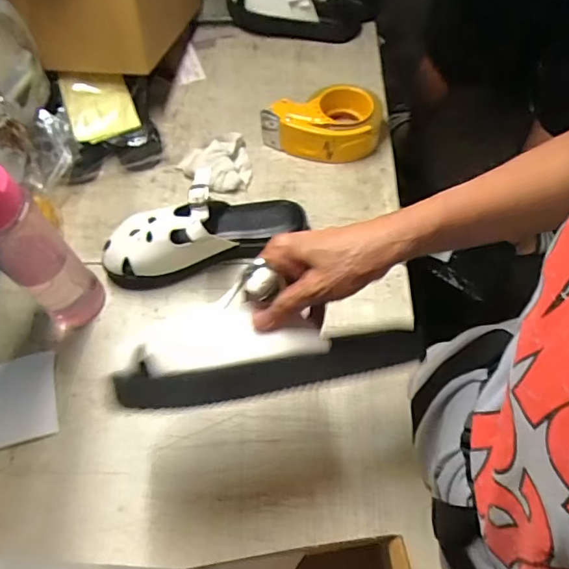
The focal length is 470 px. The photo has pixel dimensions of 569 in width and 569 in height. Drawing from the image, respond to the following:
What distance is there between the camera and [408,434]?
495 mm

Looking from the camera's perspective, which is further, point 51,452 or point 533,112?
point 533,112

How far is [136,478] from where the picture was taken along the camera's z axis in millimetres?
496

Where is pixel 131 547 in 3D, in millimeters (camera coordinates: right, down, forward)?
(-150, 258, 461)

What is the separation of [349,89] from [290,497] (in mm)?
547

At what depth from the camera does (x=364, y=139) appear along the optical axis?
0.667m

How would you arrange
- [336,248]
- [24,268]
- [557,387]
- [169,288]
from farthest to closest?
[169,288] > [24,268] > [336,248] > [557,387]

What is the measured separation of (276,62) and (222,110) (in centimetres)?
14.2

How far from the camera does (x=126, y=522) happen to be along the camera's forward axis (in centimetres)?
47.5

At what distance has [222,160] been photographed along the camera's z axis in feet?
2.207

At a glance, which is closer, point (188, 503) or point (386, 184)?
point (188, 503)

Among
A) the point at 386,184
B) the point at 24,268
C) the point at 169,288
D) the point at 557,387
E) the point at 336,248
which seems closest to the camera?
the point at 557,387

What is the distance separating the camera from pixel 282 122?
0.661 meters

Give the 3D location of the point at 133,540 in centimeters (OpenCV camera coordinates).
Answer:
(-14.9, 25.2, 46.4)

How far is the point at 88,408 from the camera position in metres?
0.532

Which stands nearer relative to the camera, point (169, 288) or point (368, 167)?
point (169, 288)

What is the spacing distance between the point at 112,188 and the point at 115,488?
1.329ft

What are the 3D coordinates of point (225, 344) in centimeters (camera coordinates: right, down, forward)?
(-4.3, 4.4, 34.5)

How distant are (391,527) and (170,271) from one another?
0.368 m

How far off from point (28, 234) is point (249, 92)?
0.470 m

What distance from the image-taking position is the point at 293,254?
1.083 ft

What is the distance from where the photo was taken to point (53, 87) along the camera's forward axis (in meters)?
0.670

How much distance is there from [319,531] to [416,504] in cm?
10.0
